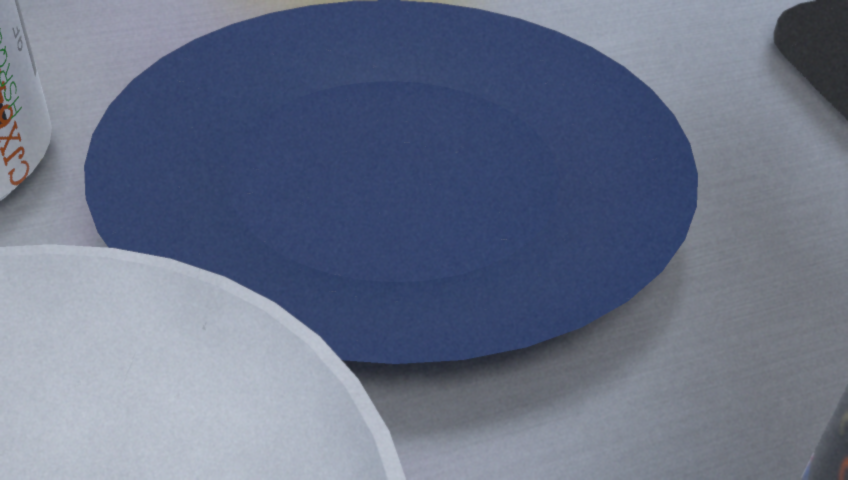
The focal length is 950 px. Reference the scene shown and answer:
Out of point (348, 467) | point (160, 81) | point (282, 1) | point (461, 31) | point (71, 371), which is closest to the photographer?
point (348, 467)

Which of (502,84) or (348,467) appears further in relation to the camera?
(502,84)

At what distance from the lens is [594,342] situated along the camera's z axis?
0.246 meters

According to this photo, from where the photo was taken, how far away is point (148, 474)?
0.202m

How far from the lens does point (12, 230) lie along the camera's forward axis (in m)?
0.271

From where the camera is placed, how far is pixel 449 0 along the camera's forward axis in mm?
388

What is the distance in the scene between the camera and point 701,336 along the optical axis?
0.817ft

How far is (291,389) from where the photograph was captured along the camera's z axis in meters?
0.193

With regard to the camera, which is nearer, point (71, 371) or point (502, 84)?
point (71, 371)

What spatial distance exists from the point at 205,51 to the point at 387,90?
2.48 inches

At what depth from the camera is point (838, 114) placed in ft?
1.092

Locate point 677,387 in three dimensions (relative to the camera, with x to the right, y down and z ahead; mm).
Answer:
(63, 37, 235)

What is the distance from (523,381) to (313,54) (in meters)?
0.152

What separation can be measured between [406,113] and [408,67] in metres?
0.026

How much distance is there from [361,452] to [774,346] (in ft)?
0.413

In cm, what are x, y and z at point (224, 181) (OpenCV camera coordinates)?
(-6.0, -1.8, 28.5)

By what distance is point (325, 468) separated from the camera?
0.605 ft
